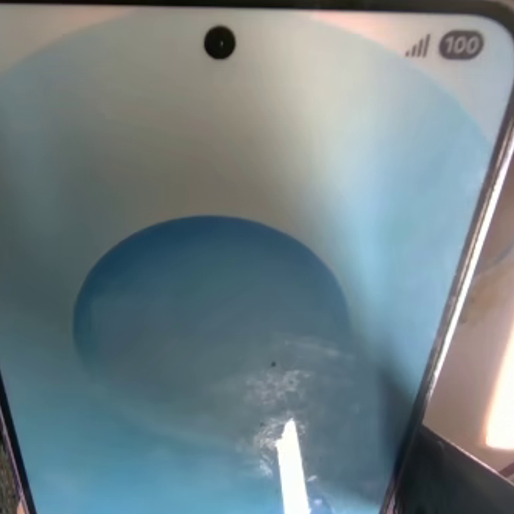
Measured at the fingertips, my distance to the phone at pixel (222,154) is 2 inches.
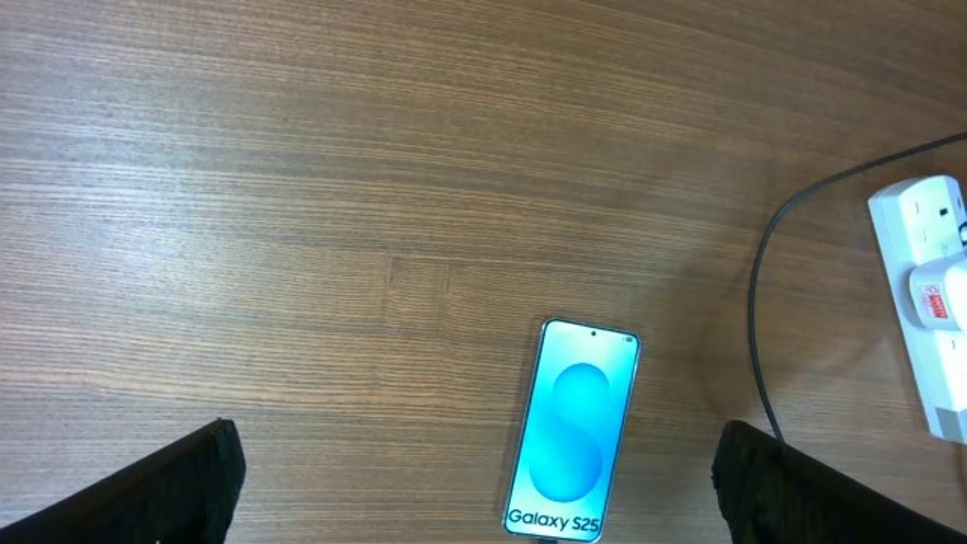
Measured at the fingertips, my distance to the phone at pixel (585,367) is 10 inches.
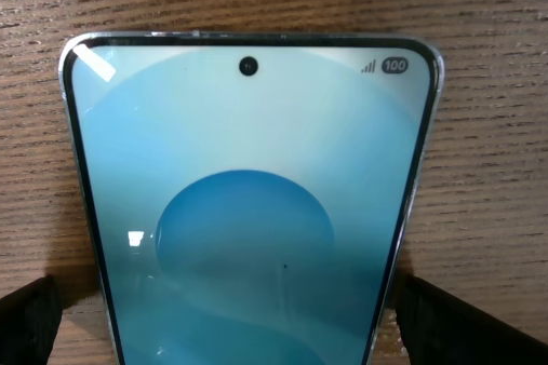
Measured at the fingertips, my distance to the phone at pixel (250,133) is 2 inches.
